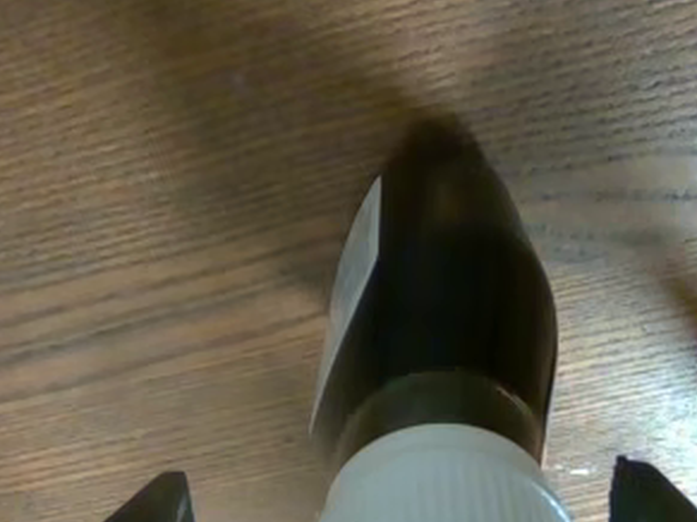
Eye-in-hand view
Can you see whether pixel (152, 322) or pixel (384, 346) is farther from the camera? Answer: Pixel (152, 322)
what is distance of pixel (616, 357) to the camera Answer: 7.5 inches
what depth is pixel (5, 429) at Answer: 8.1 inches
Pixel (691, 460) vs pixel (386, 286): is the first one farther from the camera? Answer: Yes
Would you say pixel (631, 209) lies more than 10 inches from where the camera is? Answer: No
Measure the straight-line distance from pixel (384, 346) to pixel (386, 286). Answer: 0.5 inches
